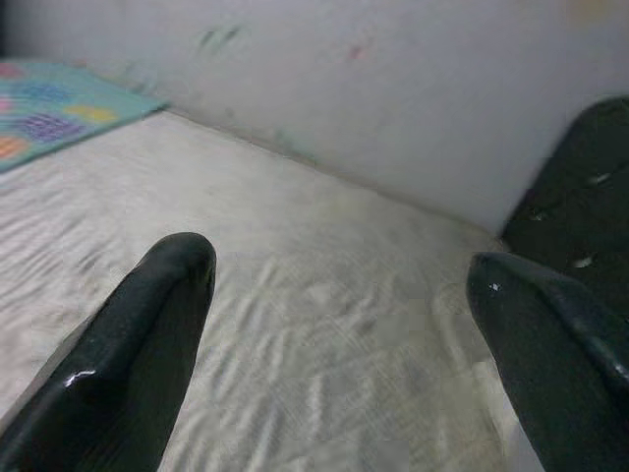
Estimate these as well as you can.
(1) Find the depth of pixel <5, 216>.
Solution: About 67.5 centimeters.
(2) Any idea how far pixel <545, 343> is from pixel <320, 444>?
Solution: About 52.3 centimeters.
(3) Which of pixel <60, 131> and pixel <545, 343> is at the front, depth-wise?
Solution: Pixel <545, 343>.
